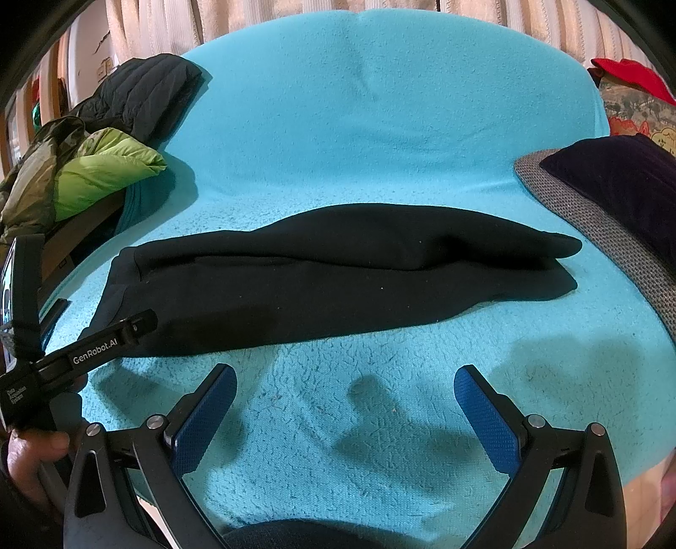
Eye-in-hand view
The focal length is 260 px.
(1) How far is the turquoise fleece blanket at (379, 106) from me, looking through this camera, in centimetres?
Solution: The turquoise fleece blanket at (379, 106) appears at a camera distance of 45 centimetres.
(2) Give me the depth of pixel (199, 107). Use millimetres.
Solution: Relative to the camera, pixel (199, 107) sits at a depth of 453 millimetres.
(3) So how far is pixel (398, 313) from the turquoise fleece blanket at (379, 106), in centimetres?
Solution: Measured point to point, pixel (398, 313) and the turquoise fleece blanket at (379, 106) are 47 centimetres apart.
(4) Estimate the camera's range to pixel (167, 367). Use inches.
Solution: In this image, the depth of pixel (167, 367) is roughly 8 inches.
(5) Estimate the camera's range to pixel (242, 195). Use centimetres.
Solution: Seen from the camera, pixel (242, 195) lies at a depth of 51 centimetres.
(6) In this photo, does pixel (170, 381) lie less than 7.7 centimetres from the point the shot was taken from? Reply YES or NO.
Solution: NO.
